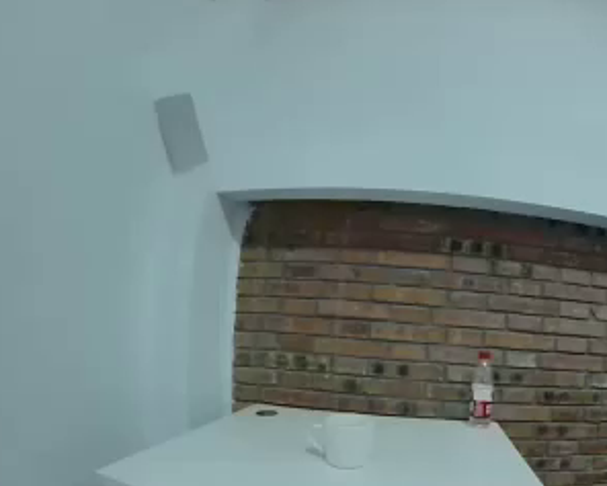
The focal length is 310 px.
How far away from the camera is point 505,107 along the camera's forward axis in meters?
0.819

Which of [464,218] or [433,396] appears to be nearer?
[433,396]

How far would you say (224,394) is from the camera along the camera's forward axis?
1.037m

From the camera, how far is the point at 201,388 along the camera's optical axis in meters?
0.965

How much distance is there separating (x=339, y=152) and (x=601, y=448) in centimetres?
127.0

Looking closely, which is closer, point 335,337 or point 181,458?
point 181,458

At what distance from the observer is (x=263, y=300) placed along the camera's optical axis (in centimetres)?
111.3

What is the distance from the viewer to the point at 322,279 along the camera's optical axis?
104.7 cm

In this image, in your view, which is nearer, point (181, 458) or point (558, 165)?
point (181, 458)

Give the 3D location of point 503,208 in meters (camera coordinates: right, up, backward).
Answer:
(0.559, 0.138, -0.806)

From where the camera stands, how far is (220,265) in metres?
1.115

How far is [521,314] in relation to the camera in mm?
759

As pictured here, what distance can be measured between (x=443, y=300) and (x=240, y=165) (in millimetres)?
777

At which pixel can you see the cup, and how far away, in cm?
(337, 439), 51.0 cm

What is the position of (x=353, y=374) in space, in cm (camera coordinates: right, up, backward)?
(13.5, -40.0, -91.3)

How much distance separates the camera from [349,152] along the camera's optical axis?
96.2cm

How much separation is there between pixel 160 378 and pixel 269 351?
0.351 meters

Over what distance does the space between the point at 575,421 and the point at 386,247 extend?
850 millimetres
